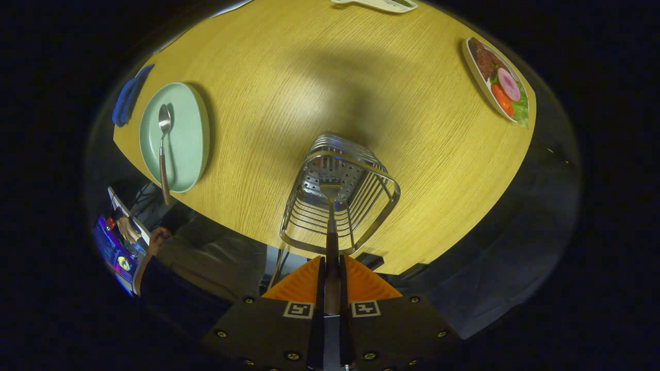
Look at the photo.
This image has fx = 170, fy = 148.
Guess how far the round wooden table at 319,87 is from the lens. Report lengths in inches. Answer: 6.4 inches
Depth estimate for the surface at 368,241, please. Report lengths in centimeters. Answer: 29.9 centimeters
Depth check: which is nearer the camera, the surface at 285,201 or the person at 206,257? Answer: The surface at 285,201
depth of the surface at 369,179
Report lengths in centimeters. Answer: 21.7 centimeters
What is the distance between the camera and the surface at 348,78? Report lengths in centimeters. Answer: 15.5 centimeters
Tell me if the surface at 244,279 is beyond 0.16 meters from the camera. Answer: Yes
